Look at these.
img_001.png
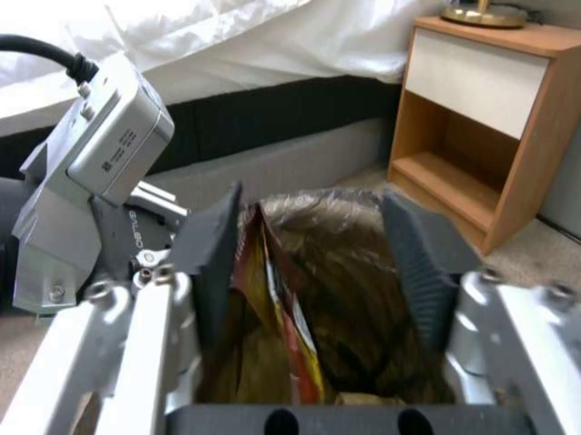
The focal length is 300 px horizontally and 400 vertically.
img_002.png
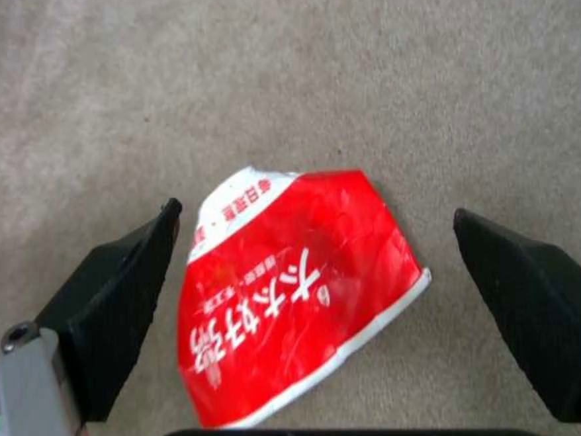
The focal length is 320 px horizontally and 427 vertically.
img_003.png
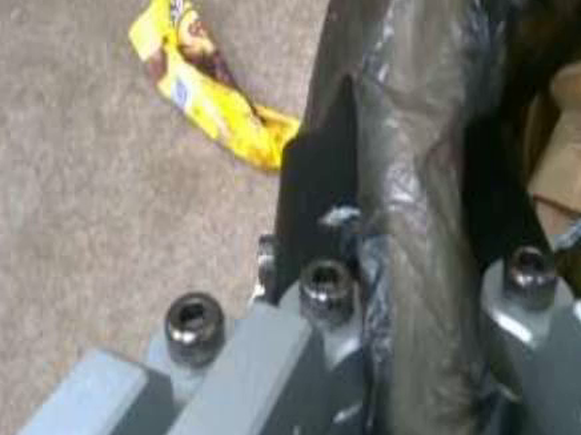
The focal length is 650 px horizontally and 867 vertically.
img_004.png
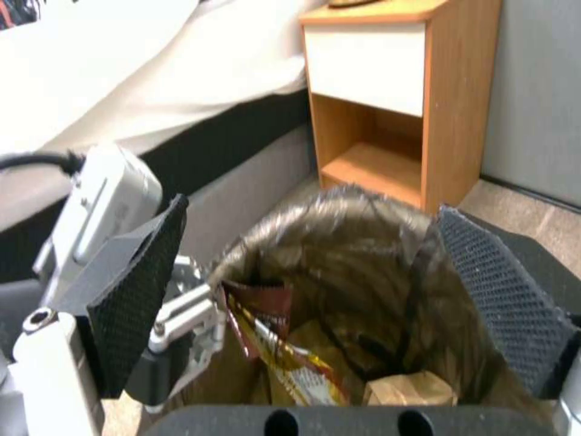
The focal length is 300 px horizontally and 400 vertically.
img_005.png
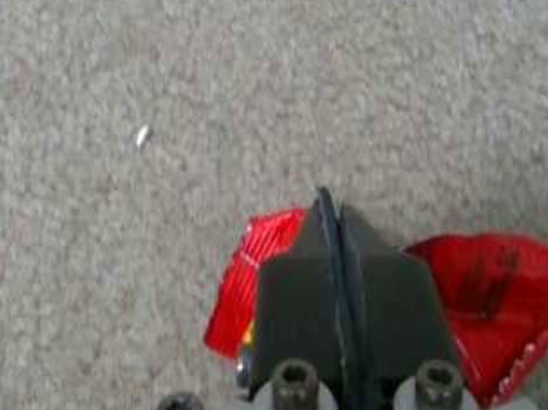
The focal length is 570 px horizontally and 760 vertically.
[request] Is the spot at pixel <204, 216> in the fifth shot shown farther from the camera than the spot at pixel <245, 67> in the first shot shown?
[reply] no
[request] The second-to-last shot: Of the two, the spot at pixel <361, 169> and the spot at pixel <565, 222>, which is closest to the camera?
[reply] spot at pixel <565, 222>
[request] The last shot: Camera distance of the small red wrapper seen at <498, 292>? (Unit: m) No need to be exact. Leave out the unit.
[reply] 0.12
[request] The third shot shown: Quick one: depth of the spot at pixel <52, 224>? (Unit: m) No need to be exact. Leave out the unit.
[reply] 0.58
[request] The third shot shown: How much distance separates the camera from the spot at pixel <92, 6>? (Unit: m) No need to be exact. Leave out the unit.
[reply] 0.68
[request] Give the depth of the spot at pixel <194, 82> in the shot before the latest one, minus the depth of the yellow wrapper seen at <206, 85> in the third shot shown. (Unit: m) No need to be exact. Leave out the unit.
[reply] 0.13
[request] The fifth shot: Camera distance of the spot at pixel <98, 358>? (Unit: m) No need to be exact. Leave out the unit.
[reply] 0.14
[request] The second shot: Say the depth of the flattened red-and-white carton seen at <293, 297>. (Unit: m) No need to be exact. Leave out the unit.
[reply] 0.17
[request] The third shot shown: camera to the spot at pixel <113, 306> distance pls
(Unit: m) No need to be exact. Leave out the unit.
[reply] 0.55
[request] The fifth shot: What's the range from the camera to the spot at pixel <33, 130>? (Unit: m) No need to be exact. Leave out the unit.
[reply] 0.16
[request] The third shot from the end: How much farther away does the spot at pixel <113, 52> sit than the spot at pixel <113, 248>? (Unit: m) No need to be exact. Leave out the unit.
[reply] 0.09
